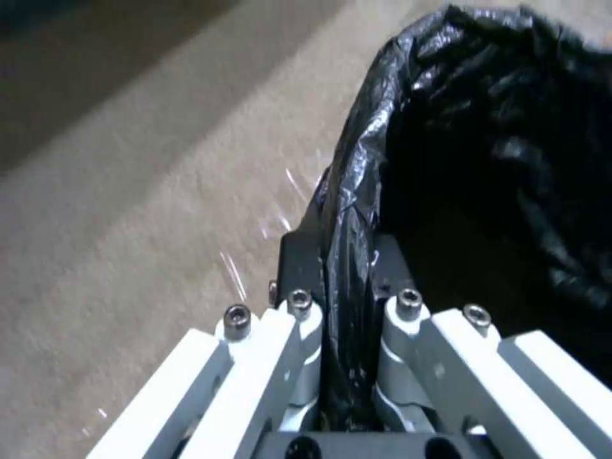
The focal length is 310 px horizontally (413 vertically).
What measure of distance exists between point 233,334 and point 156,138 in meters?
0.47

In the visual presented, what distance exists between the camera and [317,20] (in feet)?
2.27

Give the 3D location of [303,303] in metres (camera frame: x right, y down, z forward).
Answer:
(0.000, 0.016, 0.090)

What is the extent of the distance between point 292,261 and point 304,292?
0.02 m

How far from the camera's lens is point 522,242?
0.671ft

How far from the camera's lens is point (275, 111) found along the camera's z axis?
0.56m

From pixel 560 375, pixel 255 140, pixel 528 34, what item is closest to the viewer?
pixel 560 375

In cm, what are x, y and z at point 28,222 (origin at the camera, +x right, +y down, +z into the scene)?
(-35.0, -0.6, 39.2)

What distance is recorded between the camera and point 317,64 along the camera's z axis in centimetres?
63.3

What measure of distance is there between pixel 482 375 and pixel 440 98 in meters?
0.14

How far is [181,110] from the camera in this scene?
0.51 meters

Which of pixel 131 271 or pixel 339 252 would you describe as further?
pixel 131 271

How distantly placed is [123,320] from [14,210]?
0.615 feet

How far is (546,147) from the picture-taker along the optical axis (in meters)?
0.19

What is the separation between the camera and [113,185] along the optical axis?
0.43 metres

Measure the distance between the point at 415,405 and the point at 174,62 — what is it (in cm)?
59.4

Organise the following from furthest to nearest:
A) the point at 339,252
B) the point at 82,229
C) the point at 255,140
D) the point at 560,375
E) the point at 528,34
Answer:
the point at 255,140
the point at 82,229
the point at 528,34
the point at 339,252
the point at 560,375

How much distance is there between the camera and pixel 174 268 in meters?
0.40

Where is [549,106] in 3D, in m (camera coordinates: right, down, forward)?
(0.145, -0.054, 0.182)

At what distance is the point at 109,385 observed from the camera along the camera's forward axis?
0.34 m

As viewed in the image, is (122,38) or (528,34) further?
(122,38)

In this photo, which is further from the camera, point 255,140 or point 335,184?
point 255,140

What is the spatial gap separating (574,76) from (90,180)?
51.7 cm
